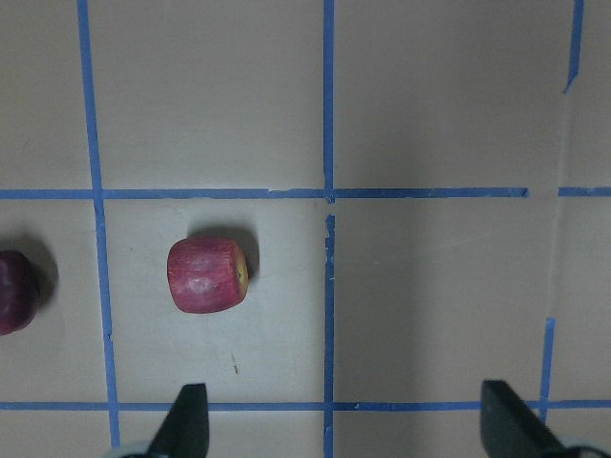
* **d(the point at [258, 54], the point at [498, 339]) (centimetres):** 39.1
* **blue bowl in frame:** No
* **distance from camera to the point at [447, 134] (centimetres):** 45.1
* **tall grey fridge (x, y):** Tall grey fridge not found
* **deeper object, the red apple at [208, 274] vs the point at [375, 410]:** point at [375, 410]
